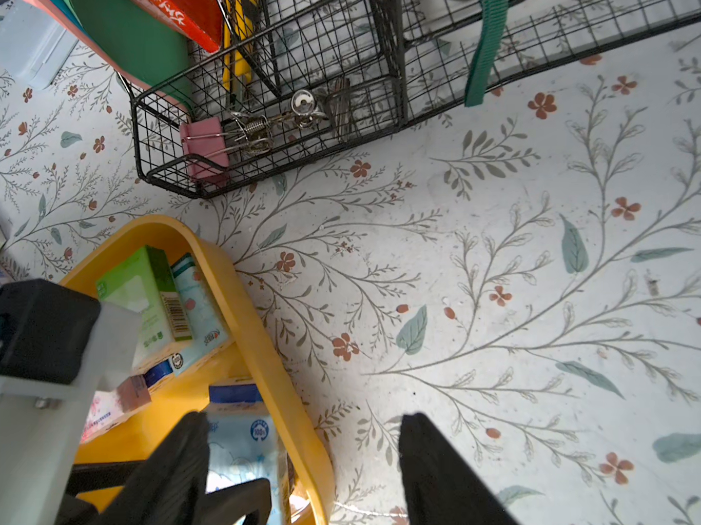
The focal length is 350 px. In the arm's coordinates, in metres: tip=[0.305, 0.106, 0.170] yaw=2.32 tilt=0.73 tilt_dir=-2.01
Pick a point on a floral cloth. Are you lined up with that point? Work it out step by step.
Floral cloth: at (540, 270)
Where the gripper would land if lowered straight down: (383, 356)
Offset right in the image ≈ 0.104 m
Offset up in the image ≈ 0.055 m
Image right, in the arm's axes = (cos(yaw), sin(yaw)) = (cos(2.32), sin(2.32)) = (-0.681, 0.732)
Image up, in the arm's axes = (-sin(yaw), cos(yaw)) = (-0.732, -0.681)
Move = offset right · image right + offset up · image up = 0.104 · (-0.681, 0.732) + 0.055 · (-0.732, -0.681) = (-0.111, 0.039) m
Target = tip + move = (0.305, 0.106) + (-0.111, 0.039) = (0.194, 0.145) m
Distance to move = √((-0.111)² + 0.039²) = 0.118 m
Lined up (within 0.02 m)? 0.118 ≥ 0.02, so no
